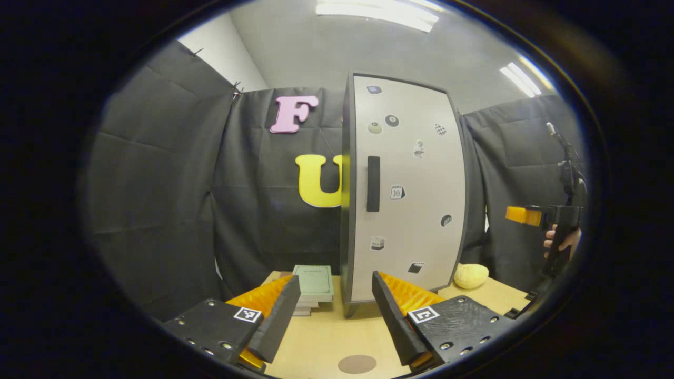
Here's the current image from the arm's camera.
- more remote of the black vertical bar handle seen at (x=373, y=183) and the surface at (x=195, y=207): The surface at (x=195, y=207).
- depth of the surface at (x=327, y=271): 698 mm.
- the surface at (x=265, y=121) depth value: 928 mm.
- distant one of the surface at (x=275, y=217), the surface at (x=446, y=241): The surface at (x=275, y=217).
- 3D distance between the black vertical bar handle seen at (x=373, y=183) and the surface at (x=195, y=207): 864 mm.
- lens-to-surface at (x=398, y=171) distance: 433 mm.
